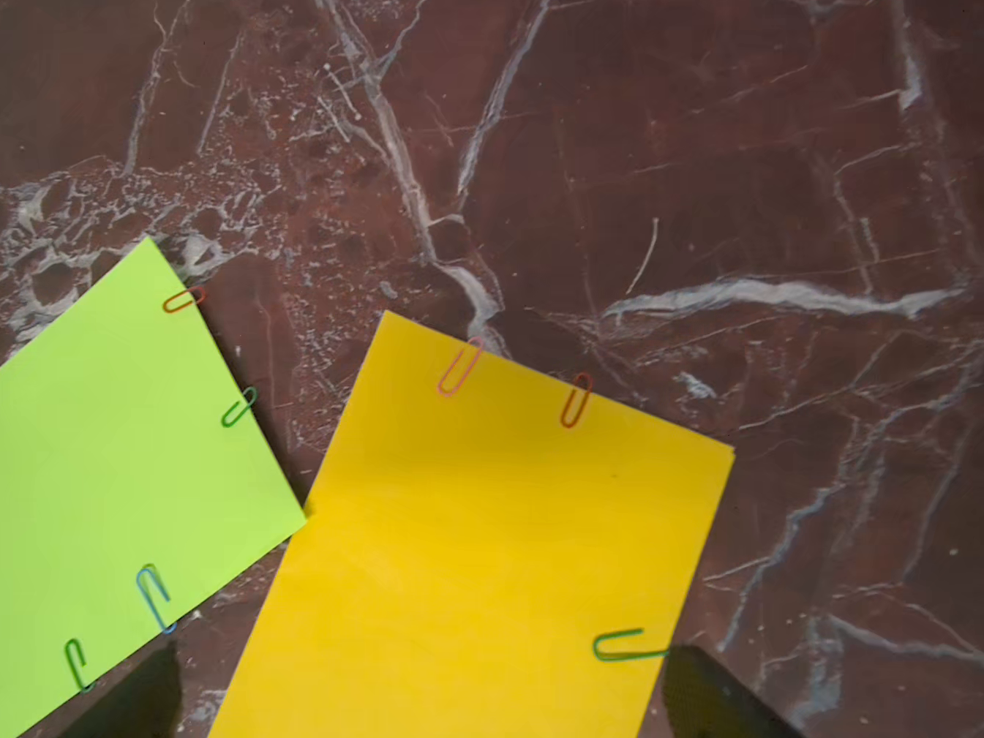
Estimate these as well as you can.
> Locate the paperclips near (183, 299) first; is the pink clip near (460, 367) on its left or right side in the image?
right
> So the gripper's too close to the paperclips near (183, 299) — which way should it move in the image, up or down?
down
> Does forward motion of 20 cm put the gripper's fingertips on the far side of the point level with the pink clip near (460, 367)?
yes
